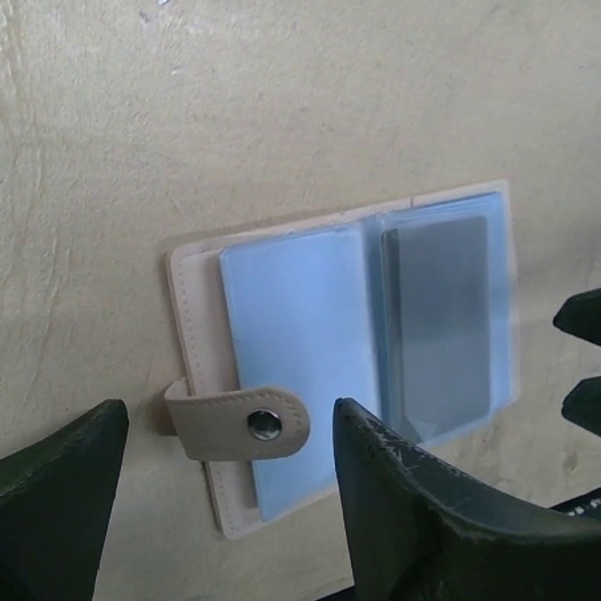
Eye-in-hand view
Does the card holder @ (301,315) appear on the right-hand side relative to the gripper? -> Yes
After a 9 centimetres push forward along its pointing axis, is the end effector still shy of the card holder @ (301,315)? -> No
